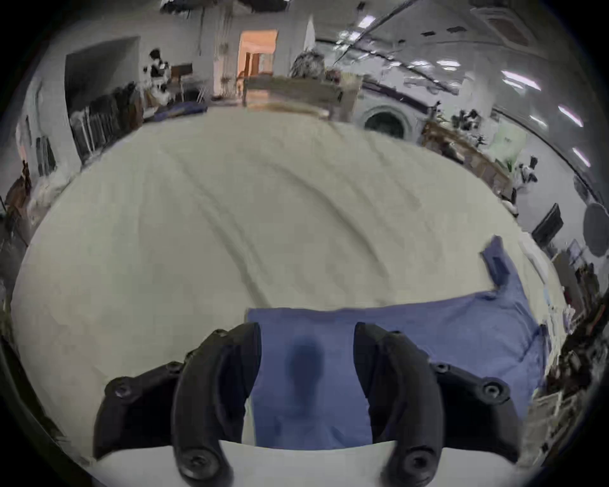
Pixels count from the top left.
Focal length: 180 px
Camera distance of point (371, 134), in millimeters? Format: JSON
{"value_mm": 649}

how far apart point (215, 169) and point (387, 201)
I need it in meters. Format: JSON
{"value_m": 0.326}

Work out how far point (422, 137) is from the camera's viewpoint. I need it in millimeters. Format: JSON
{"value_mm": 1152}

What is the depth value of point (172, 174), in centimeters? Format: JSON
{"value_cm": 26.1}

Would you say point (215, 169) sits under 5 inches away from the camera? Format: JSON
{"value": false}

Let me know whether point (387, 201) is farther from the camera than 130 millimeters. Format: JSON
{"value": true}

